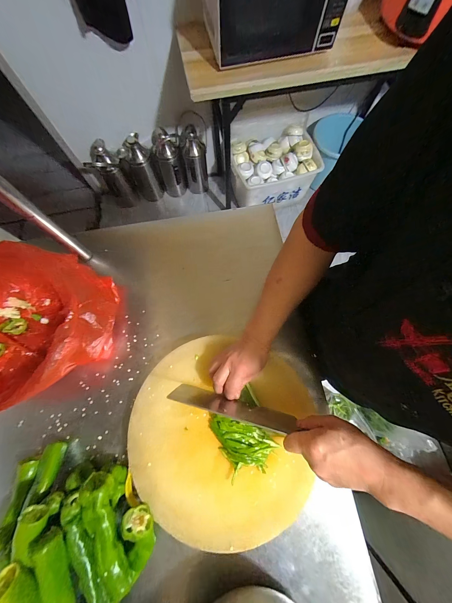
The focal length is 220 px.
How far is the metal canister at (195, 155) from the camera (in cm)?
143.6
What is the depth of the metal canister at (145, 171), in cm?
134.7
